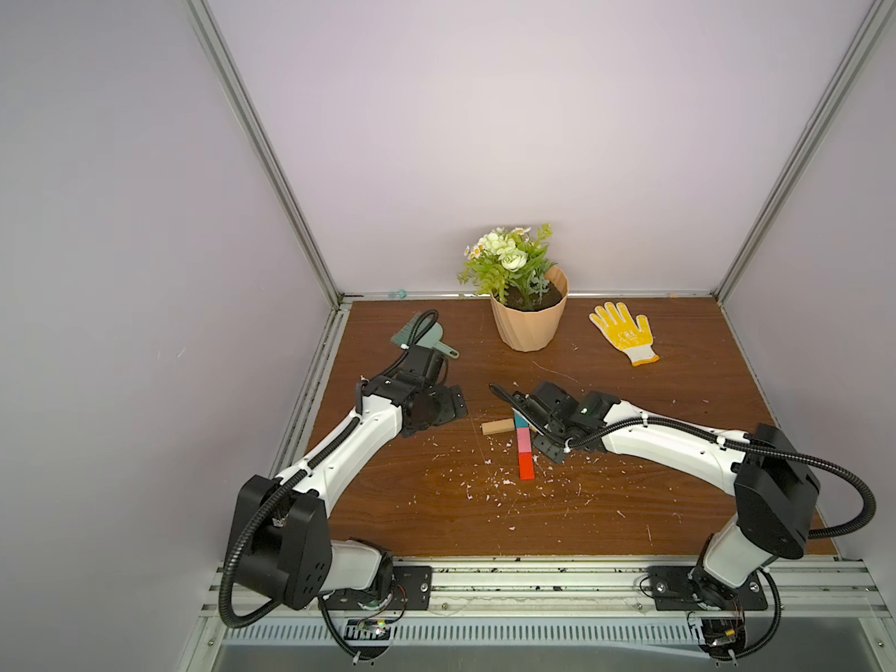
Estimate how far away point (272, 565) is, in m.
0.422
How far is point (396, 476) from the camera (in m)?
0.900
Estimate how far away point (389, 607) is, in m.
0.730
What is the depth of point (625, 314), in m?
1.191
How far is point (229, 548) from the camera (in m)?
0.431
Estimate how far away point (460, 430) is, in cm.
95.5
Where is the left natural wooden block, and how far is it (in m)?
(487, 427), 0.945 m
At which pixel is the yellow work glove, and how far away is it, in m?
(635, 339), 1.122 m
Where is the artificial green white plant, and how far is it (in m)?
(518, 271), 0.875 m
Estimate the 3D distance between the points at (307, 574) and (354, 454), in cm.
13.1
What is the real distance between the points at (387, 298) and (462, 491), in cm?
66.2
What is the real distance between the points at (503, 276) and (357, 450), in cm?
48.3
